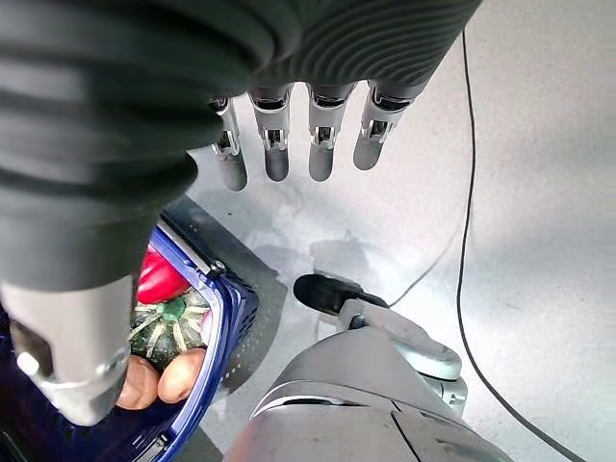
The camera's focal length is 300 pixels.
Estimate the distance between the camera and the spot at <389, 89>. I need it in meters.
Around 0.111 m
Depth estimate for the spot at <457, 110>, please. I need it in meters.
Around 0.624 m
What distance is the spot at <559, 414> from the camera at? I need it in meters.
Around 0.575 m
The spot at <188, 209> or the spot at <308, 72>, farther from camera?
The spot at <188, 209>
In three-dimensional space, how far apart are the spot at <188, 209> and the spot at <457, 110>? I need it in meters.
Around 0.609 m
